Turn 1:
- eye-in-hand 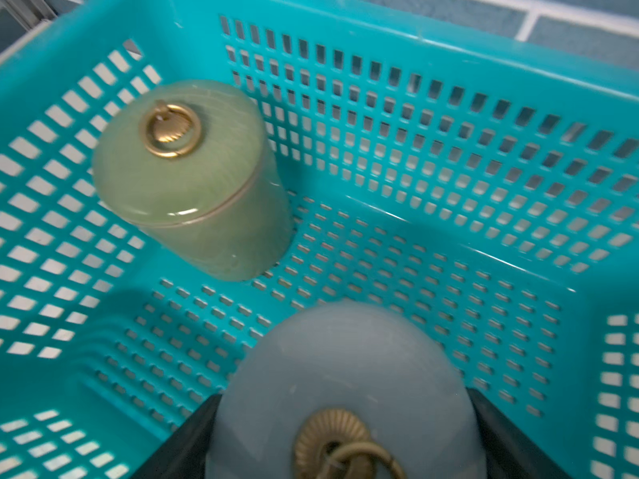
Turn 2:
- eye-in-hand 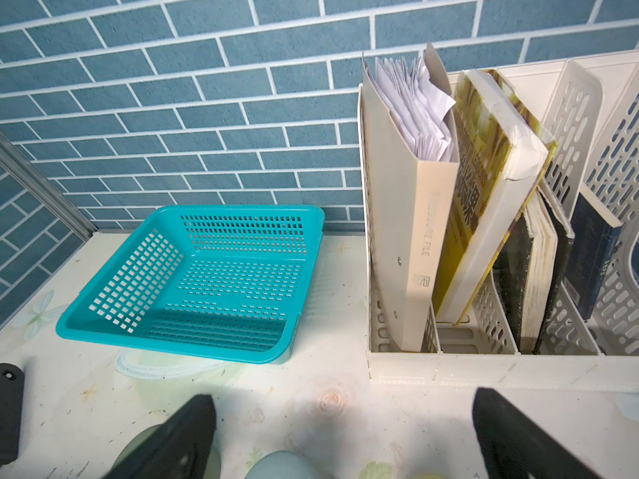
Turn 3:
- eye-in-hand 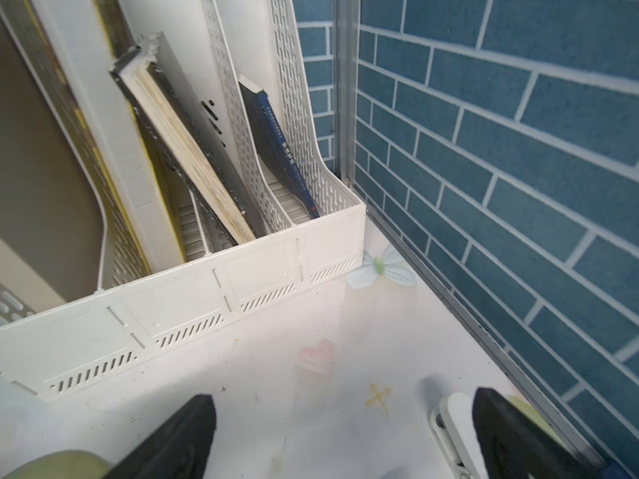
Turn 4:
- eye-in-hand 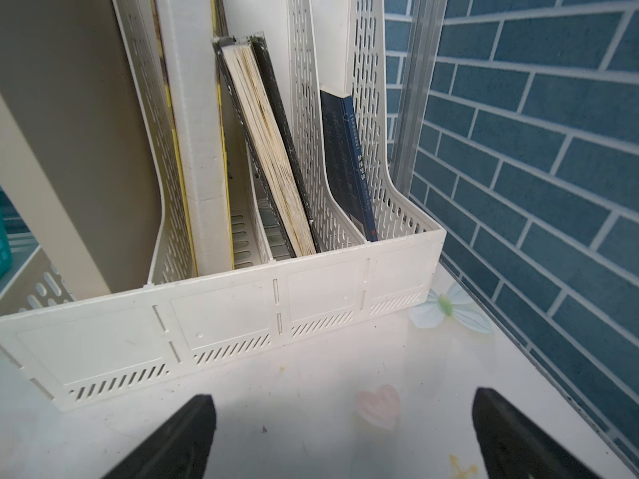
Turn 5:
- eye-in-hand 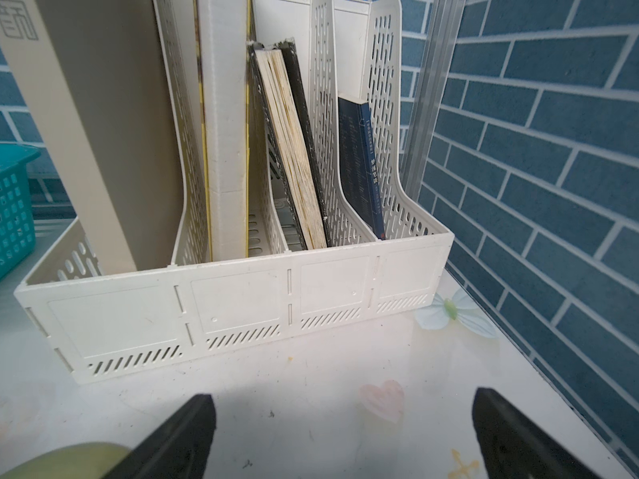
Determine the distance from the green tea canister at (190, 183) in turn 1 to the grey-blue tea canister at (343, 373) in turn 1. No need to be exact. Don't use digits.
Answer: Nine centimetres
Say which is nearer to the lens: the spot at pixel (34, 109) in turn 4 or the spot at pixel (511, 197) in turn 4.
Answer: The spot at pixel (34, 109) in turn 4
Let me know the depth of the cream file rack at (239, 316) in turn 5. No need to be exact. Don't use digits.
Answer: Twenty-three centimetres
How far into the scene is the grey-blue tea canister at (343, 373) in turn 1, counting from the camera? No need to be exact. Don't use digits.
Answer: Seven centimetres
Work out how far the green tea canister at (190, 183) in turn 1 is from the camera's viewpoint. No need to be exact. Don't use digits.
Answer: Twelve centimetres
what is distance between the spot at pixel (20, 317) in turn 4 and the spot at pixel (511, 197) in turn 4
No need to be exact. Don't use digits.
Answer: Forty-four centimetres
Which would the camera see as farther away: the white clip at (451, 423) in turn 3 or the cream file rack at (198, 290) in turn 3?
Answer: The cream file rack
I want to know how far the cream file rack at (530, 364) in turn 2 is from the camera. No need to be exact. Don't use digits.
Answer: Twenty-eight centimetres
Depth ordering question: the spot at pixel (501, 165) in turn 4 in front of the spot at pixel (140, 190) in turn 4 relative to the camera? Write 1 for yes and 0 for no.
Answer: 0
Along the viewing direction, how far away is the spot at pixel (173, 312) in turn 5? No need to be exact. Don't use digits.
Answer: Twenty-one centimetres
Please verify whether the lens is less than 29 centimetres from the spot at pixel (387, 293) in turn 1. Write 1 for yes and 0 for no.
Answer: 1
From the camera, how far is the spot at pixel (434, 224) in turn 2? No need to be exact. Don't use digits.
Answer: Eighteen centimetres
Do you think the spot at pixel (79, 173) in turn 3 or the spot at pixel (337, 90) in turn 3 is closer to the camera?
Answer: The spot at pixel (79, 173) in turn 3
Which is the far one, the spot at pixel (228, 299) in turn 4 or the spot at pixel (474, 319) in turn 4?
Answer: The spot at pixel (474, 319) in turn 4
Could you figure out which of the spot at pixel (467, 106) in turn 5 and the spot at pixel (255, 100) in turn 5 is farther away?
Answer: The spot at pixel (467, 106) in turn 5
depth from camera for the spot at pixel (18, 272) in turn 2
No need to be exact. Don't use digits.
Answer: Sixty-four centimetres
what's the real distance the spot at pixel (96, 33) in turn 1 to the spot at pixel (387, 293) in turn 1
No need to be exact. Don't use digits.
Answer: Twenty-one centimetres
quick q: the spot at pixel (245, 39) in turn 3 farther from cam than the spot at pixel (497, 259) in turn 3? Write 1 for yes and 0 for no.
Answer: 1
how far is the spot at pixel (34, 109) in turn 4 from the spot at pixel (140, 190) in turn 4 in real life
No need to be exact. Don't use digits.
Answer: Ten centimetres
